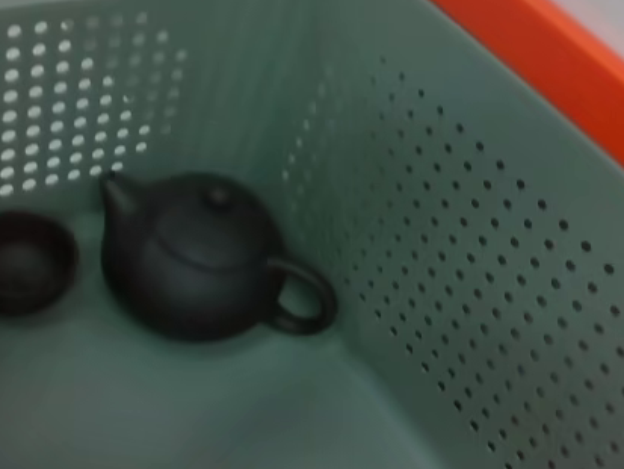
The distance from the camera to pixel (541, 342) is 34.1 cm.
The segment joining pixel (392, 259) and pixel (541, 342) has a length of 7.4 cm.
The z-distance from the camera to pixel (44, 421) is 36.1 cm.
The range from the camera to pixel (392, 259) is 38.8 cm.
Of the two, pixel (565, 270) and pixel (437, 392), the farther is pixel (437, 392).
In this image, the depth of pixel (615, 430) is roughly 32.8 cm.
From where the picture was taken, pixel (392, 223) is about 38.1 cm away.
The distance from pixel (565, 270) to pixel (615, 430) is 5.9 cm.
